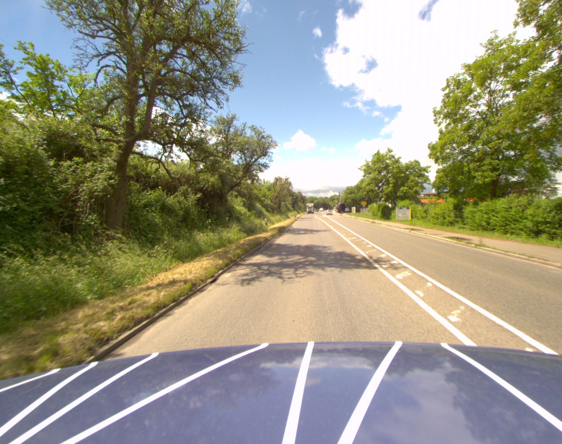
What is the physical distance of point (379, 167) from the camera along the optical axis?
32732 mm

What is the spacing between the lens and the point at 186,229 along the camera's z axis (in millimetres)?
14921

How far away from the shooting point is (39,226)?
27.9 ft

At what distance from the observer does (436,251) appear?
30.7 ft

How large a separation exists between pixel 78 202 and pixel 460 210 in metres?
20.3

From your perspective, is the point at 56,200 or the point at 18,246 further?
the point at 56,200

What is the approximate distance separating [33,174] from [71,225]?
6.32 feet

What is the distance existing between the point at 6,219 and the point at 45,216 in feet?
5.35

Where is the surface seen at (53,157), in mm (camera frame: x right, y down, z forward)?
(-8025, -2335, 10301)

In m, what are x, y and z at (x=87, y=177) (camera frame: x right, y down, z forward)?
(-6.21, -1.46, 9.31)

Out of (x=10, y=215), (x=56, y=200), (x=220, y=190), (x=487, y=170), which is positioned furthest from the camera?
(x=220, y=190)

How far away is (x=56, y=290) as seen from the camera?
5.07 meters

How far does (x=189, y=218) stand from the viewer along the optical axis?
14.9 meters

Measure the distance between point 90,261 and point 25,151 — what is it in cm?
324

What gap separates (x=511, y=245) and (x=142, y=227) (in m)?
15.2

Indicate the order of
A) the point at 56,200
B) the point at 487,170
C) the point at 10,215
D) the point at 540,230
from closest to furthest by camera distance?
1. the point at 10,215
2. the point at 56,200
3. the point at 540,230
4. the point at 487,170

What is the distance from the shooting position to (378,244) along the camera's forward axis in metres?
11.3

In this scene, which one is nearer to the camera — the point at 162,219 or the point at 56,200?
the point at 56,200

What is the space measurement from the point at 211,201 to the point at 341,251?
438 inches

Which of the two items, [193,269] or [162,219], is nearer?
[193,269]

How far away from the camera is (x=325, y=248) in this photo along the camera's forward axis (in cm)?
1104

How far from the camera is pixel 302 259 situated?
8.79m

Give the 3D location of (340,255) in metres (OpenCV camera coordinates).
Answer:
(2.19, 1.20, 9.17)
